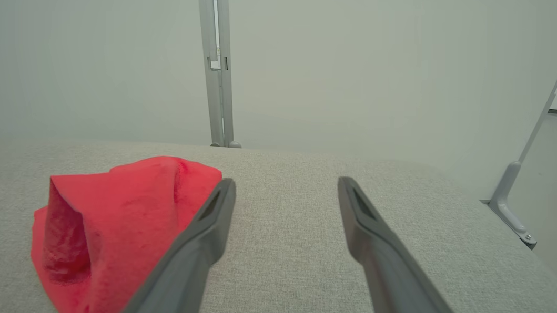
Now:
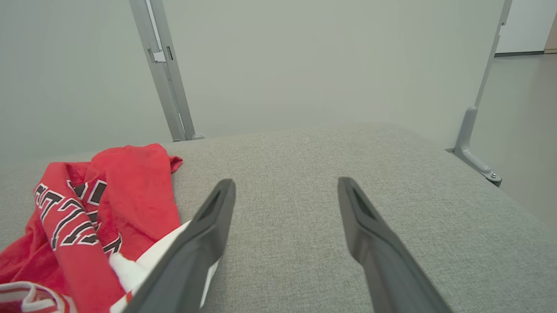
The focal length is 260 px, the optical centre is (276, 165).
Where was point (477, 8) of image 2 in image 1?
[536, 64]
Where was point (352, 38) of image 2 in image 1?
[401, 75]
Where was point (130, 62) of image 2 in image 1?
[188, 65]
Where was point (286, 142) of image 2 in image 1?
[323, 167]
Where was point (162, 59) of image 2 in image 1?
[218, 67]
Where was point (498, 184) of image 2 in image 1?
[532, 247]
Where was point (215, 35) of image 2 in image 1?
[270, 53]
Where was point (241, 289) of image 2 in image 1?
[264, 301]
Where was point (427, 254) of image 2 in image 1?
[452, 308]
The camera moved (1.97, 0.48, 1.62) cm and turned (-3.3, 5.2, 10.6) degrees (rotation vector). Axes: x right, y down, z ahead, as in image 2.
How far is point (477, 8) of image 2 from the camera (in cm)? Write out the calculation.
In image 1: (536, 64)
Lens distortion: too large to triangulate
Depth by eye ≈ 73.4 cm
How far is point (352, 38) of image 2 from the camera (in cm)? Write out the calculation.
In image 1: (401, 75)
Lens distortion: small
Without the rotation = (401, 75) rotated by (3.3, -5.2, -10.6) degrees = (356, 42)
Shift in x = 356 - 352 = 4 px, too small to triangulate
Depth by eye ≈ 74.0 cm
